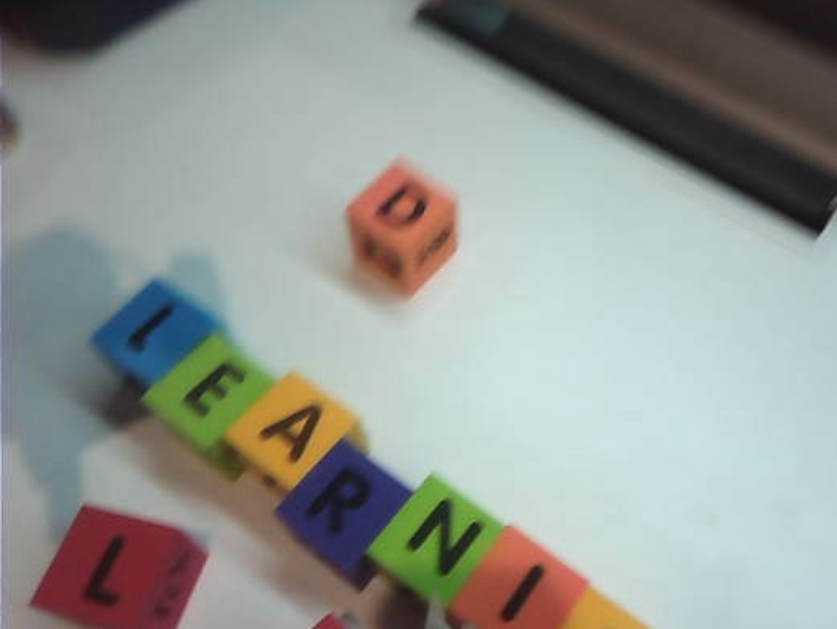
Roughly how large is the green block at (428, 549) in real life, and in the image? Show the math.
Actual size ~ 5.2 cm
Opposite edges: (403, 583), (467, 498)
Size in pixels = sqrt((467 - 403)**2 + (583 - 498)**2) = 106 px
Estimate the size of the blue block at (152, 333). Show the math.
Actual size ~ 5.2 cm
Opposite edges: (116, 367), (188, 301)
Size in pixels = sqrt((188 - 116)**2 + (367 - 301)**2) = 98 px
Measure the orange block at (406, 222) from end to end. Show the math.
Actual size ~ 7.6 cm
Opposite edges: (362, 267), (440, 189)
Size in pixels = sqrt((440 - 362)**2 + (267 - 189)**2) = 110 px
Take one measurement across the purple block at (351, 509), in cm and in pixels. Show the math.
Actual size ~ 5.0 cm
Opposite edges: (317, 550), (385, 471)
Size in pixels = sqrt((385 - 317)**2 + (550 - 471)**2) = 104 px
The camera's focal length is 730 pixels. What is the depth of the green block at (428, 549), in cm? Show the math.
Distance = focal length * actual size / size in pixels = 730 * 5.2 / 106 = 35.8 cm
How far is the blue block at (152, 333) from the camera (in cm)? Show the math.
Distance = focal length * actual size / size in pixels = 730 * 5.2 / 98 = 38.7 cm
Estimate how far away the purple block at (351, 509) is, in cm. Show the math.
Distance = focal length * actual size / size in pixels = 730 * 5.0 / 104 = 35.1 cm
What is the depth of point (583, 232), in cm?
52.3
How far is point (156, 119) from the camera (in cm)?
54.4
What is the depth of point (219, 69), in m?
0.570
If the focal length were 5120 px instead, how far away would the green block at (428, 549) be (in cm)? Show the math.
Distance = focal length * actual size / size in pixels = 5120 * 5.2 / 106 = 251.2 cm
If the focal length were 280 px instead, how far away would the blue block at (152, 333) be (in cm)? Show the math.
Distance = focal length * actual size / size in pixels = 280 * 5.2 / 98 = 14.9 cm
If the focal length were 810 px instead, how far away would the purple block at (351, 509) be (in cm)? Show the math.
Distance = focal length * actual size / size in pixels = 810 * 5.0 / 104 = 38.9 cm
